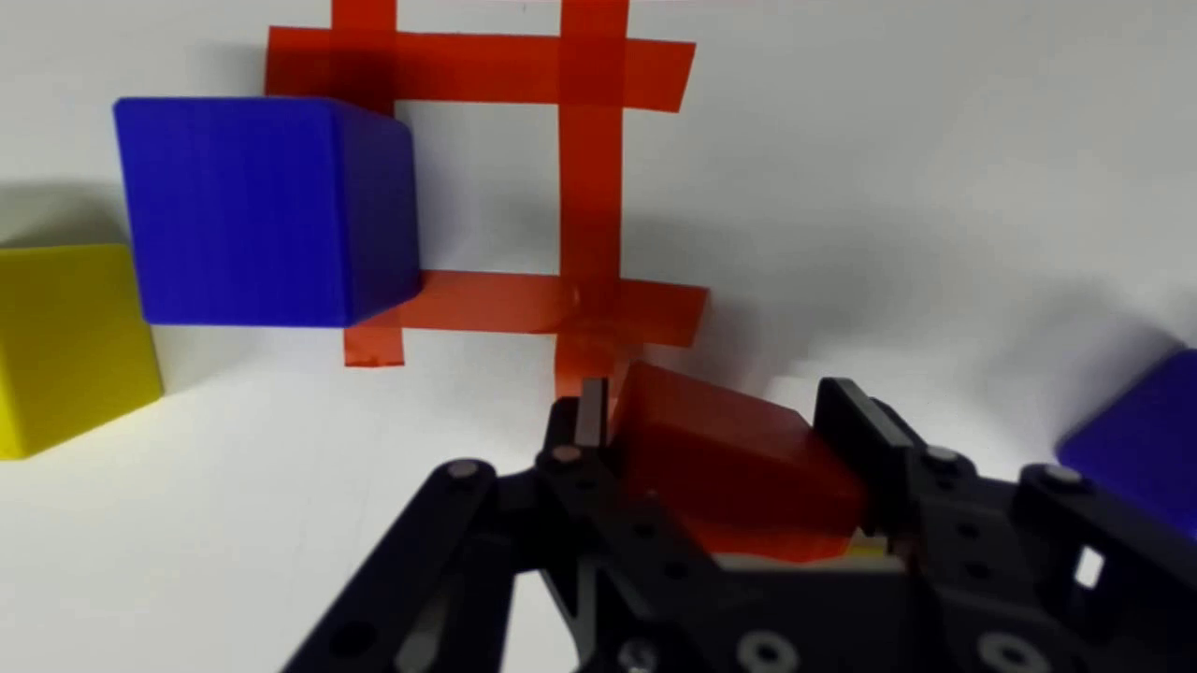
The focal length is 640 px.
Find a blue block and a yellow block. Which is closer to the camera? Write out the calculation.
Blue block: at (272, 178), depth ≈ 13.7 cm
Yellow block: at (77, 344), depth ≈ 17.2 cm
Comparison: 13.7 < 17.2
Answer: blue block
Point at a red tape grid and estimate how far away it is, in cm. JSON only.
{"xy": [587, 71], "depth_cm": 17.7}
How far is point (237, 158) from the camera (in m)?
0.137
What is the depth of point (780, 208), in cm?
18.3
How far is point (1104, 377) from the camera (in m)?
0.190
